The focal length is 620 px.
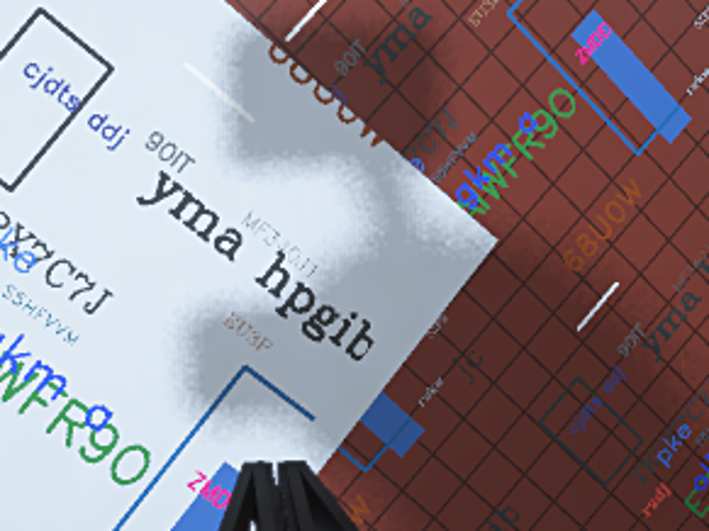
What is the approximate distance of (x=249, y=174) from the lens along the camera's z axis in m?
0.21

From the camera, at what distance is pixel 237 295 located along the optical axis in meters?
0.21

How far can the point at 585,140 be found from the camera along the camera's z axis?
24.8cm

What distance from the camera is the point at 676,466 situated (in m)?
0.29

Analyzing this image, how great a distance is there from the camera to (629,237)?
0.864 ft
